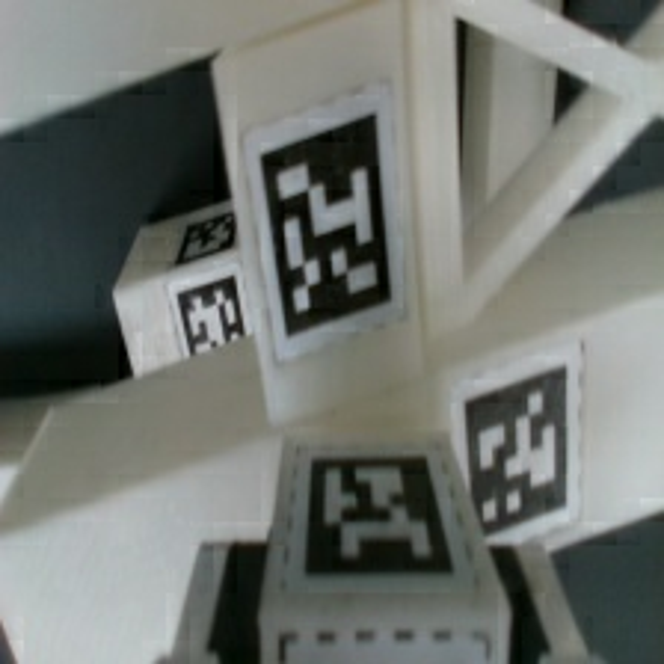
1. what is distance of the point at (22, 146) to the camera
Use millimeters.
174 millimeters
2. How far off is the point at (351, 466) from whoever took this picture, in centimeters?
7.5 centimeters
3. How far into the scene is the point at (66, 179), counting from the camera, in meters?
0.178 meters
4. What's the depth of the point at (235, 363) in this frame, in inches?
4.3 inches
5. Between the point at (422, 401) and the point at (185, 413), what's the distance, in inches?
2.0 inches
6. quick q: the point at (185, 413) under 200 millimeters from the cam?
yes
